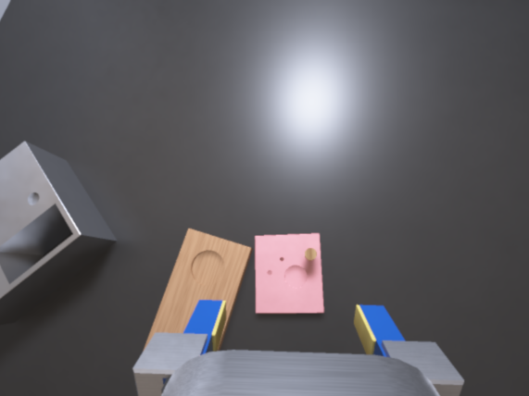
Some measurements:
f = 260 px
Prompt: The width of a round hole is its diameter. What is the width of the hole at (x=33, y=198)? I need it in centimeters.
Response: 1.8

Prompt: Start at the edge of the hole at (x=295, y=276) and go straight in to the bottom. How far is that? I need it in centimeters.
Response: 0.4

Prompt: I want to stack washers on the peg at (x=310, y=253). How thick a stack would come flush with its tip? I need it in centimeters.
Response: 2.3

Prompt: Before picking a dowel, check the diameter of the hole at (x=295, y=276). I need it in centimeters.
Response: 3.0

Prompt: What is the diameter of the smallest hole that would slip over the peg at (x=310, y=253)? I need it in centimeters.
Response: 1.5

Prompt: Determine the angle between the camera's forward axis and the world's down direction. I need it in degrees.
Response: 18

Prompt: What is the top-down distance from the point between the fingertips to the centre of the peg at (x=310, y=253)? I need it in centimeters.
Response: 4.8

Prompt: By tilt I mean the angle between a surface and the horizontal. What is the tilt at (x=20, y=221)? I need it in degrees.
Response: 0

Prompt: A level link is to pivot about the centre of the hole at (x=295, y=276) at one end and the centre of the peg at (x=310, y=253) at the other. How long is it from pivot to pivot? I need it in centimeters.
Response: 3.5

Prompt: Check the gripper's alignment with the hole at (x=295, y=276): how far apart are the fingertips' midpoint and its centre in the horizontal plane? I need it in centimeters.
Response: 1.7

